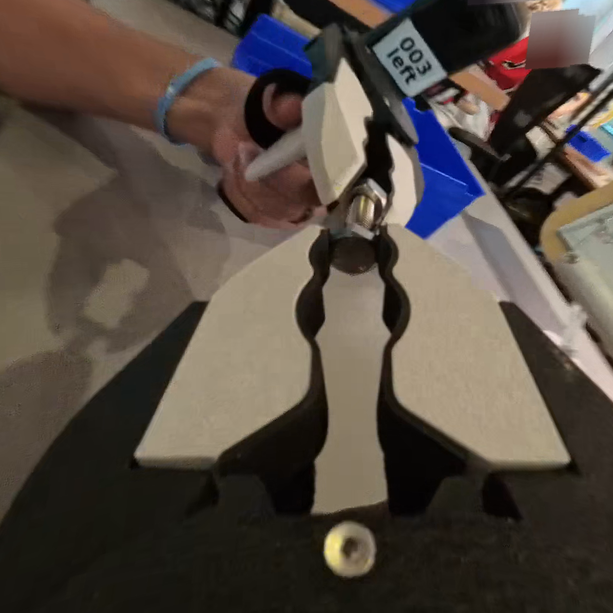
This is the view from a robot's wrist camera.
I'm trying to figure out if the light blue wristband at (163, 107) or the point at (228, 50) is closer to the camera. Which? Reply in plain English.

Depth-wise, of the light blue wristband at (163, 107) and the point at (228, 50), the nearer is the light blue wristband at (163, 107).

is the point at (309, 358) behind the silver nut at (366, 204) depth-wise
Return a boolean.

False

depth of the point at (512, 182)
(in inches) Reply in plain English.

Looking through the camera, the point at (512, 182) is about 107.3 inches away.

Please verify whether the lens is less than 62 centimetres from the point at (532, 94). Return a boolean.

False

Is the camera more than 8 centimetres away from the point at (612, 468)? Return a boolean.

False

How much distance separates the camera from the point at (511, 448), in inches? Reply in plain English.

The point at (511, 448) has a depth from the camera of 2.5 inches.

